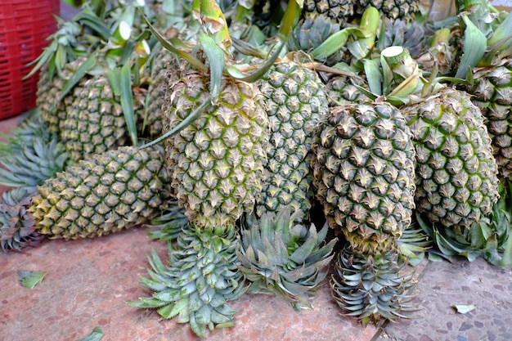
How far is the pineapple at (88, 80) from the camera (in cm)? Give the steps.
Edges: (95, 13), (75, 161)
Actual span: about 23.3 cm
Span in pixels = sqrt((95 - 75)^2 + (161 - 13)^2) = 149 px
Focal length: about 640 px
Depth = focal length * actual span / span in pixels = 640 * 23.3 / 149 = 100.1 cm
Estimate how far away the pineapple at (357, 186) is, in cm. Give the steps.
Edges: (364, 102), (364, 253)
Actual span: about 17.7 cm
Span in pixels = 253 - 102 = 151 px
Depth = focal length * actual span / span in pixels = 640 * 17.7 / 151 = 75.0 cm
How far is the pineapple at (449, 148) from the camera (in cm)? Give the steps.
Edges: (445, 87), (467, 227)
Actual span: about 17.8 cm
Span in pixels = sqrt((467 - 445)^2 + (227 - 87)^2) = 142 px
Depth = focal length * actual span / span in pixels = 640 * 17.8 / 142 = 80.2 cm
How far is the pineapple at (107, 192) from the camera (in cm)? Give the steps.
Edges: (31, 216), (168, 174)
Actual span: about 19.5 cm
Span in pixels = sqrt((168 - 31)^2 + (216 - 174)^2) = 143 px
Depth = focal length * actual span / span in pixels = 640 * 19.5 / 143 = 87.3 cm
